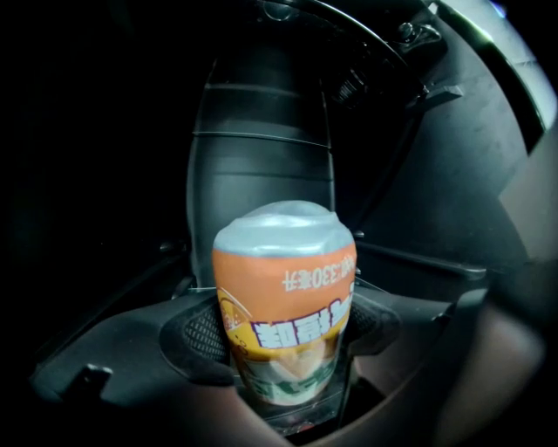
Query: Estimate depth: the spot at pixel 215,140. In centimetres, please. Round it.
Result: That's 20 centimetres.
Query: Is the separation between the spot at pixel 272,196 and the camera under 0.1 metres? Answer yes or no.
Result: no
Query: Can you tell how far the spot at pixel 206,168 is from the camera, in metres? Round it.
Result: The camera is 0.20 metres from the spot at pixel 206,168.
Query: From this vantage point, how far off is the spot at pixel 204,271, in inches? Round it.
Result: About 8 inches.
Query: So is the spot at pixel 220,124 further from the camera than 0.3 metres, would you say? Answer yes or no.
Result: no
